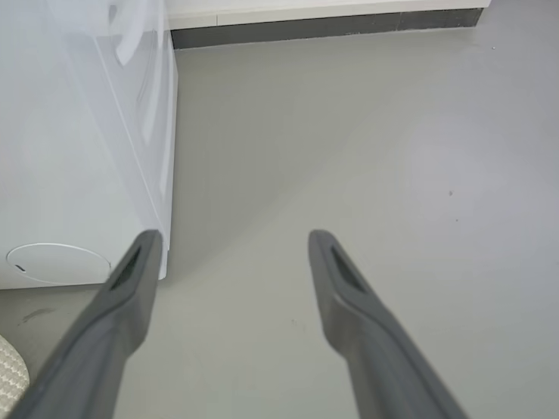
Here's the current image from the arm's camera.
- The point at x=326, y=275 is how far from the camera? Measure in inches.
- 3.8 in
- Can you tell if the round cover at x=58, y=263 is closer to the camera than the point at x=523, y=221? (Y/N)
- Y
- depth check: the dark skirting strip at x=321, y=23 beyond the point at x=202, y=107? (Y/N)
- Y
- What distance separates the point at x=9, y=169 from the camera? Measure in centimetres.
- 27.1 cm
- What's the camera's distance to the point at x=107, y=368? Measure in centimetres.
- 6.7 cm
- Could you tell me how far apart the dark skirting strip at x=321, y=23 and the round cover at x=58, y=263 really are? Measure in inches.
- 28.5 in
